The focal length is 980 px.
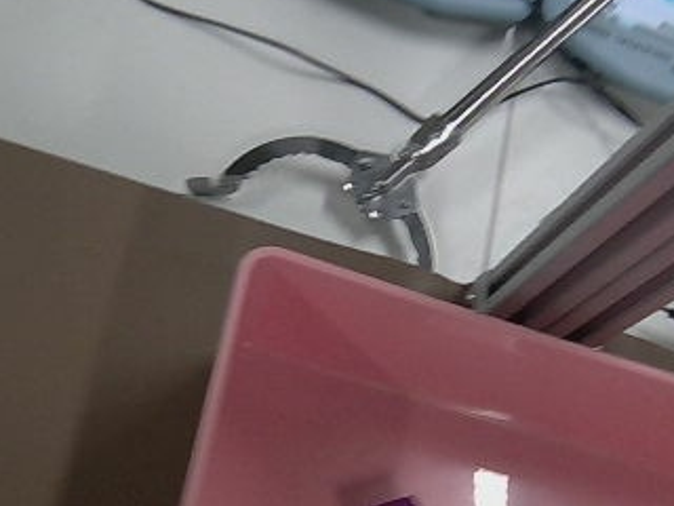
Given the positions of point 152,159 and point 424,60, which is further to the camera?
point 424,60

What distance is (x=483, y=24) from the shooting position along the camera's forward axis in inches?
26.49

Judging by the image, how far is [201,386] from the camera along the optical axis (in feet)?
1.475

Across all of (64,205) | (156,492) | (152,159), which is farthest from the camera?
(152,159)

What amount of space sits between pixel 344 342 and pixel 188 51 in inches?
11.43

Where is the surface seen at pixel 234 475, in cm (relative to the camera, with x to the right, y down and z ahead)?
(-4.6, 10.1, 43.6)

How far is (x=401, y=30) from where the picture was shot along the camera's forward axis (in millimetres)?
667

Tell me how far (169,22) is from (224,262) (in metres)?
0.237

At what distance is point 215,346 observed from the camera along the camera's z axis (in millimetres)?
458

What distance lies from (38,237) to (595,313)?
0.846 ft

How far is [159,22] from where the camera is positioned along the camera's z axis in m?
0.647

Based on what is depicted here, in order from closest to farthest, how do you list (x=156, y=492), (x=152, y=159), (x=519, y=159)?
(x=156, y=492) < (x=152, y=159) < (x=519, y=159)

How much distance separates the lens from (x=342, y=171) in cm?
61.6

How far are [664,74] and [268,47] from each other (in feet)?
0.869

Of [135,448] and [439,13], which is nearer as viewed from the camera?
[135,448]

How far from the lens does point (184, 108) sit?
62.5cm

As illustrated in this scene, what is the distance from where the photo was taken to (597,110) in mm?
668

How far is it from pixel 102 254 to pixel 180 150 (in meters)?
0.159

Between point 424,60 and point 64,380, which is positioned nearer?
point 64,380

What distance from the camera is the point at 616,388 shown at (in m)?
0.404

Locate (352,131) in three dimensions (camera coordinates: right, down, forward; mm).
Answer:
(10, -76, 633)

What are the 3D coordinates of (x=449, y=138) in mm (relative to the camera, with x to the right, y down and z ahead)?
(62, -63, 552)

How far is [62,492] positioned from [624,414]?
0.248 metres
